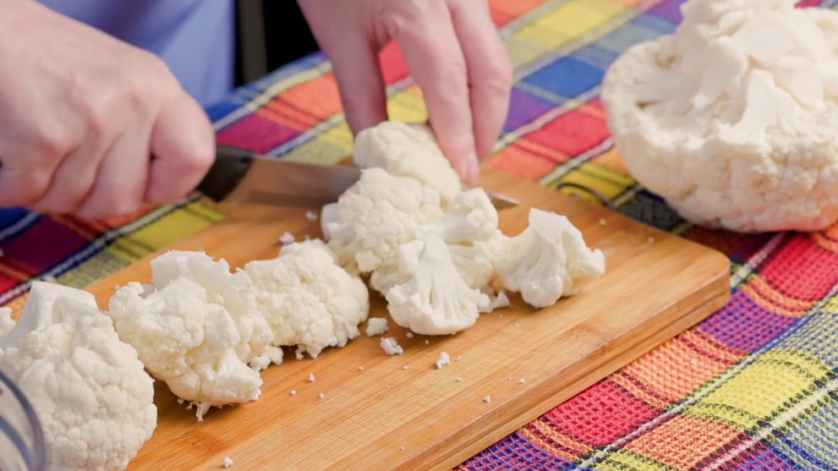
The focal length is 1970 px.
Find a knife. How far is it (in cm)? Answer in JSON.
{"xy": [222, 172], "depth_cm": 79.7}
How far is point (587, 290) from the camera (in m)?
0.747
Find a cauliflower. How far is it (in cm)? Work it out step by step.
Position in the image: (72, 383)
Edge pixels: (26, 298), (122, 470)
Apparent size = √((122 - 26)² + (470 - 298)²) = 197 px
Actual size ≈ 6.4 cm
Depth = focal length · actual size / apparent size = 1970 · 6.4 / 197 = 64.0 cm
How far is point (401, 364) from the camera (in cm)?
70.9
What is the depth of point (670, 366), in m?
0.724
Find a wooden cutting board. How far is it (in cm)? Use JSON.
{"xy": [369, 404], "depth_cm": 68.8}
